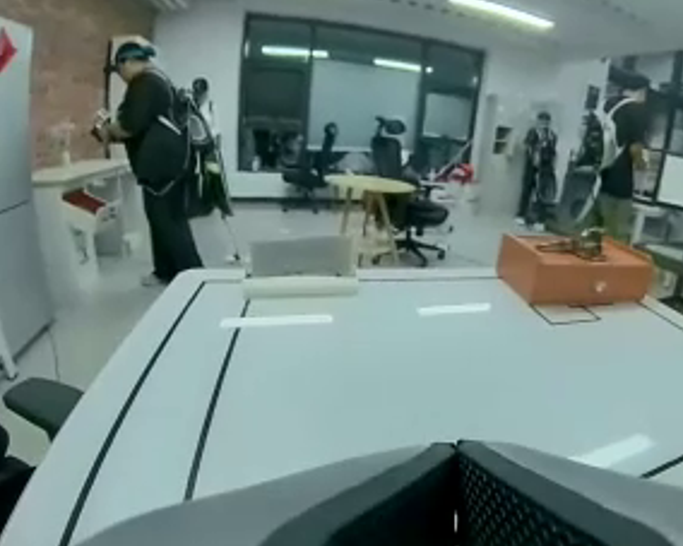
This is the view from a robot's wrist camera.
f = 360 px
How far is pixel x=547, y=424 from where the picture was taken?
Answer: Approx. 28 centimeters.
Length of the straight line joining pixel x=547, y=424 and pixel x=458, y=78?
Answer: Approx. 554 centimeters.
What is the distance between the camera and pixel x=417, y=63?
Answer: Approx. 468 centimeters.
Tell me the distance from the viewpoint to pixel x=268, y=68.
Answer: Approx. 475 centimeters.
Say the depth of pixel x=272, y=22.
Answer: Approx. 453 centimeters.
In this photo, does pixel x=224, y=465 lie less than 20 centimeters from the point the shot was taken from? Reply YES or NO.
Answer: NO.
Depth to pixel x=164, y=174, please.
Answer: Approx. 203 centimeters.
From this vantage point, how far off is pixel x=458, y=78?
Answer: Approx. 471 centimeters.
